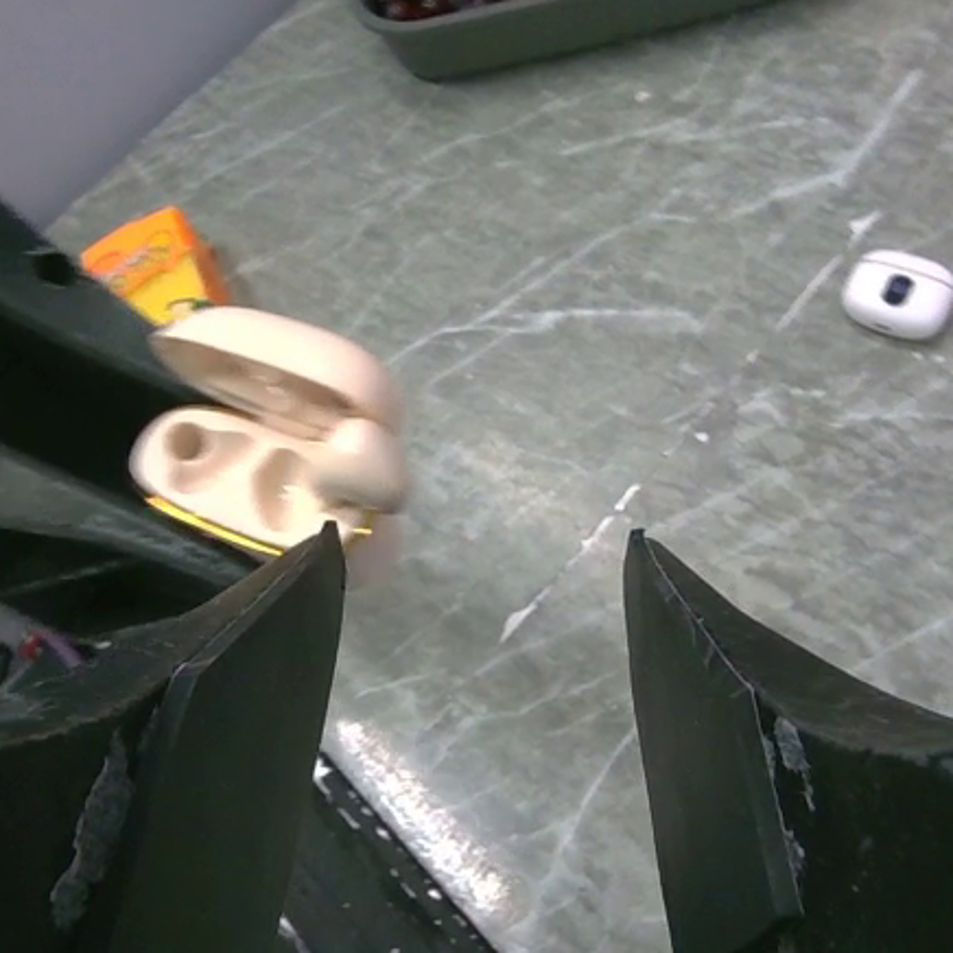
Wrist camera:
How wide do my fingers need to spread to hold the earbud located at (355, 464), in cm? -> 1.6cm.
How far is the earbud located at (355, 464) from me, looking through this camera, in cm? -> 14.5cm.
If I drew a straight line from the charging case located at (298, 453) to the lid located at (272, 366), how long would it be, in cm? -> 1.9cm.
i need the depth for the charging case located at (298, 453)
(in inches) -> 6.4in.
